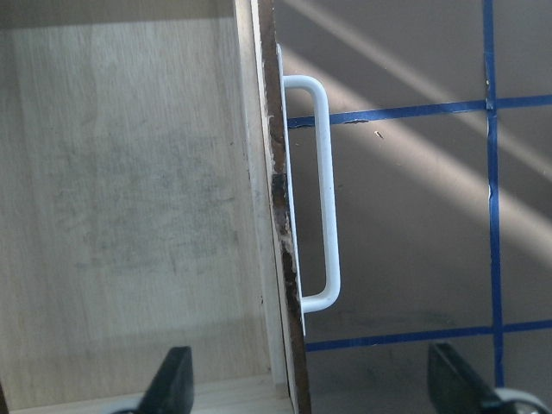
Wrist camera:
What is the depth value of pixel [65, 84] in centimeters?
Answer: From the lens, pixel [65, 84] is about 27.5 centimeters away.
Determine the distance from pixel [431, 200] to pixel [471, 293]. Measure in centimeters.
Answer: From pixel [431, 200] to pixel [471, 293] it is 11.0 centimeters.
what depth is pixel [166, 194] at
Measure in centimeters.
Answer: The camera sees pixel [166, 194] at a depth of 29.5 centimeters.
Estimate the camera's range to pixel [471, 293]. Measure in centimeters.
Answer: The camera is separated from pixel [471, 293] by 42.3 centimeters.
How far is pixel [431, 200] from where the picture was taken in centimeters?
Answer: Pixel [431, 200] sits 40.8 centimeters from the camera.
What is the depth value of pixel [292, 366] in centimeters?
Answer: Seen from the camera, pixel [292, 366] lies at a depth of 26.0 centimeters.
